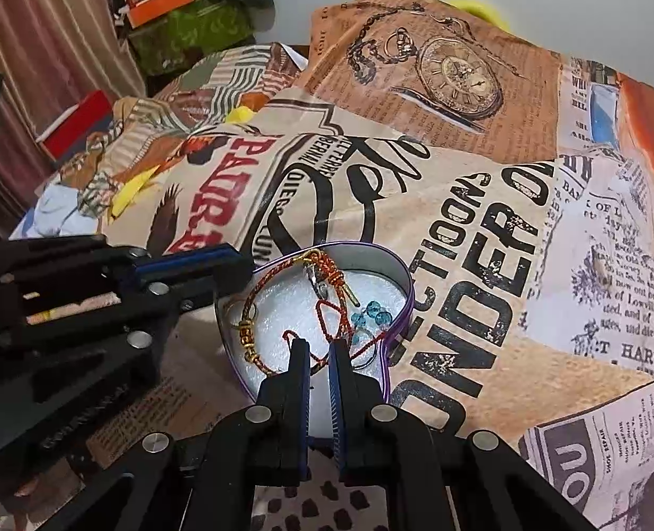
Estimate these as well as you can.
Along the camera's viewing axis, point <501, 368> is 15.2 centimetres out.
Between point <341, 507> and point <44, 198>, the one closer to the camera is point <341, 507>.
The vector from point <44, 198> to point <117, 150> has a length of 23.1 centimetres.
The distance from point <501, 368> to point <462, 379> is 2.3 centimetres.
